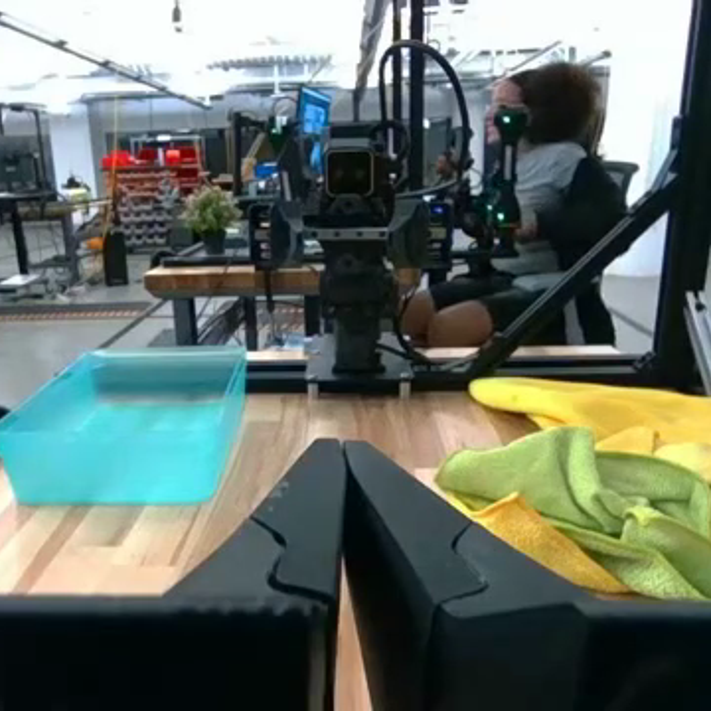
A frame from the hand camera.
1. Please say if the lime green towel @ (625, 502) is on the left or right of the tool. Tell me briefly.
I'd say right.
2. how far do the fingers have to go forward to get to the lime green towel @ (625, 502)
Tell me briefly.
Roughly 26.4 centimetres ahead of the tips.
